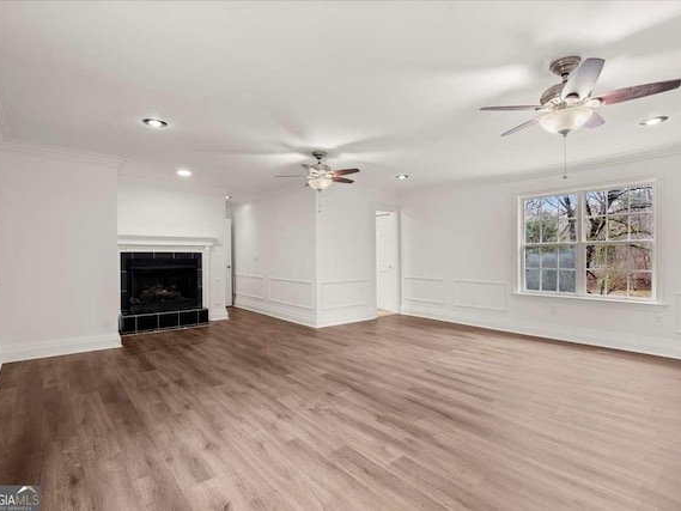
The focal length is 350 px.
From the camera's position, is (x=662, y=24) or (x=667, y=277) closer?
(x=662, y=24)

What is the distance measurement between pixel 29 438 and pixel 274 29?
10.5 feet

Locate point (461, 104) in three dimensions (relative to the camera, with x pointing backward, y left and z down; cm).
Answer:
(-302, -104, -130)

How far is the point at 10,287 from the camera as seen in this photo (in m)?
4.28

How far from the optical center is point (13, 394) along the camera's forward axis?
3.30m

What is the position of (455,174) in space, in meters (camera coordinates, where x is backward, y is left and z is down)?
(-5.73, -1.88, -1.33)

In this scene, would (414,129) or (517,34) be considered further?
(414,129)

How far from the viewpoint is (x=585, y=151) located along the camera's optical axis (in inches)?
175

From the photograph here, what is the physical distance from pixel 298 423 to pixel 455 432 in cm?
116

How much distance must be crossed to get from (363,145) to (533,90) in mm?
1929

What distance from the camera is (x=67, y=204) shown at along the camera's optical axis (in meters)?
4.62

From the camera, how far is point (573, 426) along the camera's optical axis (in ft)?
8.55

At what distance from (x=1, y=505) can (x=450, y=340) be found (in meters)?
4.77

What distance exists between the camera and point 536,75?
8.32 feet

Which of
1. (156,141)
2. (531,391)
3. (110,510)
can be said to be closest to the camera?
(110,510)

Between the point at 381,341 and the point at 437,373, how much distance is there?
1.49 m

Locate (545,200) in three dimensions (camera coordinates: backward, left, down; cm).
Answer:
(-555, -326, -88)

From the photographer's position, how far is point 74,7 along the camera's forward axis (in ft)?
6.25

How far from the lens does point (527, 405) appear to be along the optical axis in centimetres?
299

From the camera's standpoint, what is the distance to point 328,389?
3.37 metres

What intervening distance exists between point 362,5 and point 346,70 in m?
0.65

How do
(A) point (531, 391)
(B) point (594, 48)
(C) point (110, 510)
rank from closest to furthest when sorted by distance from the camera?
(C) point (110, 510) < (B) point (594, 48) < (A) point (531, 391)
